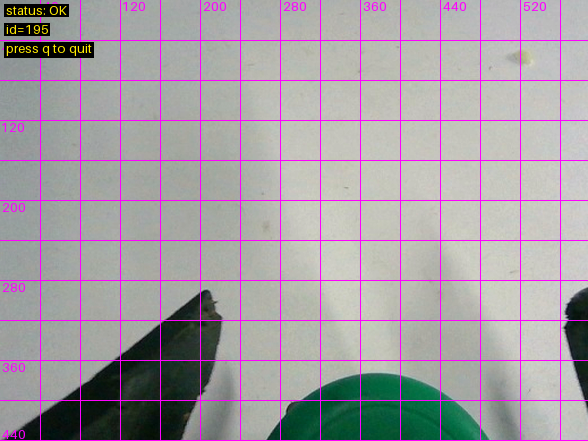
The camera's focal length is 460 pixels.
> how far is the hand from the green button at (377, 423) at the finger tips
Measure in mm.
The gap is 30 millimeters.
